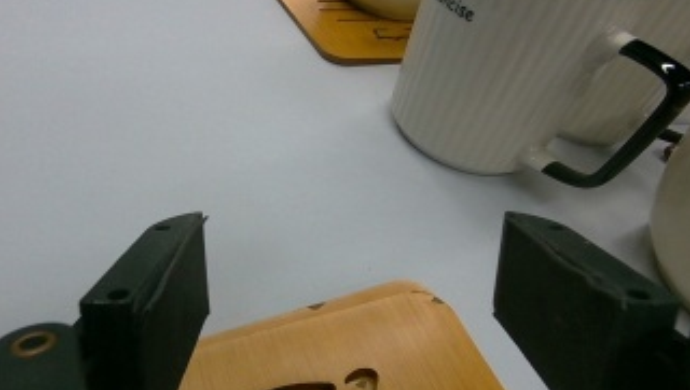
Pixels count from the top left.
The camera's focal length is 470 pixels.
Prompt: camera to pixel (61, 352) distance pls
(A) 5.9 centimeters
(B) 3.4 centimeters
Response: (A) 5.9 centimeters

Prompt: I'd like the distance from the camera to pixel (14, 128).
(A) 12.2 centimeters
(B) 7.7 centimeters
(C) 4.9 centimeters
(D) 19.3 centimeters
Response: (D) 19.3 centimeters

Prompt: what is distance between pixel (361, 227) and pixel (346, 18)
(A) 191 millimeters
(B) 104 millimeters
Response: (A) 191 millimeters

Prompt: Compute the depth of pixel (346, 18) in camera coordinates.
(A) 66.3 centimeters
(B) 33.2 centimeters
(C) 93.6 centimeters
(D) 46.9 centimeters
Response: (B) 33.2 centimeters

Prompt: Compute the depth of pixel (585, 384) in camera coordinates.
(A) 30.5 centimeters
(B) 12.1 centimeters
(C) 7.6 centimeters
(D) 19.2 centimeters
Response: (C) 7.6 centimeters

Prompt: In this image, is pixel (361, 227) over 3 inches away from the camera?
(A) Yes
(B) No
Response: (A) Yes

